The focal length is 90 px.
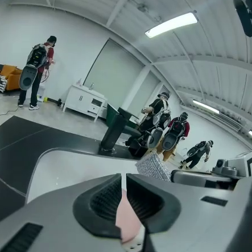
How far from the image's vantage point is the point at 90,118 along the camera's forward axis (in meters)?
2.38

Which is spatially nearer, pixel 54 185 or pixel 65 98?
pixel 54 185

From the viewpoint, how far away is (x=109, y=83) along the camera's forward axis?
2.63 metres

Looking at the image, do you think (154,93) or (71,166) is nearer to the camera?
(71,166)

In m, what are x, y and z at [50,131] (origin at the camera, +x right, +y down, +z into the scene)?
(-0.264, 0.015, 0.239)

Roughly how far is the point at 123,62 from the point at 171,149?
3.01 m

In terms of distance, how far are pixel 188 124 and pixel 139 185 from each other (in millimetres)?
2331

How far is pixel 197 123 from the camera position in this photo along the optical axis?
11.622 feet

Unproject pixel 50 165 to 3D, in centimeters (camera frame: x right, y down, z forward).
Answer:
(-19.3, 9.8, 16.3)

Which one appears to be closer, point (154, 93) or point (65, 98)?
point (65, 98)

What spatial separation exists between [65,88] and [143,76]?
256.0 cm

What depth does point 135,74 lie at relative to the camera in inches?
111.64

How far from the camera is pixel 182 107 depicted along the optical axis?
13.431 ft

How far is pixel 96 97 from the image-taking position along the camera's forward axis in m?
2.14

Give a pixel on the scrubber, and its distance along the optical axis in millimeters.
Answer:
[153,167], 141 millimeters

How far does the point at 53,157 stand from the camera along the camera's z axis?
0.18m

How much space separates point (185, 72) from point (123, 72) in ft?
6.52

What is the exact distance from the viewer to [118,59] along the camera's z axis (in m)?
2.41
